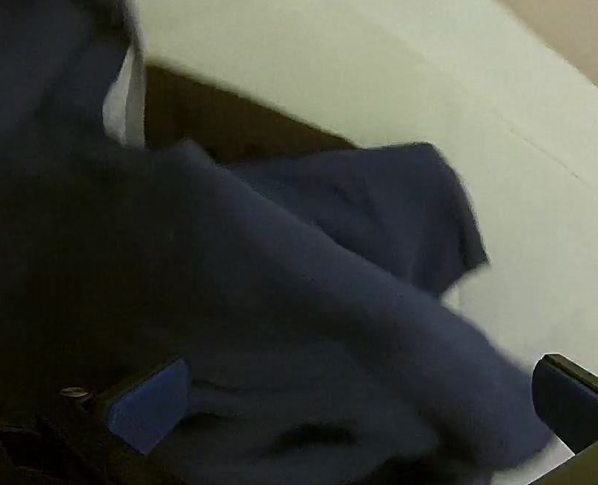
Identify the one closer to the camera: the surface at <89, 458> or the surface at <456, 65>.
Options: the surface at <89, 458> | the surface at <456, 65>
the surface at <89, 458>

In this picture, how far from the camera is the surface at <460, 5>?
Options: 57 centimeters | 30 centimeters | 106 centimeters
30 centimeters

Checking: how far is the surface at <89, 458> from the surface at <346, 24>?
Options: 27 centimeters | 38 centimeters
27 centimeters

